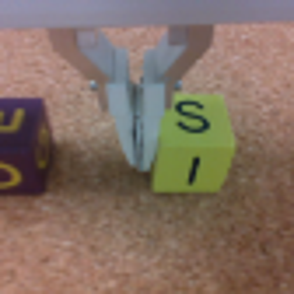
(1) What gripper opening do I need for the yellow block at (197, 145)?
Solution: It's about 1.2 inches across.
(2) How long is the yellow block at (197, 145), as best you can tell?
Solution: Estimated 1.7 inches.
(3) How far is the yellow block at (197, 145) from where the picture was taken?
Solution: It's roughly 5.9 inches from the lens.
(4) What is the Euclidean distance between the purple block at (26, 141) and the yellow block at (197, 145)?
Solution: About 2.9 inches.
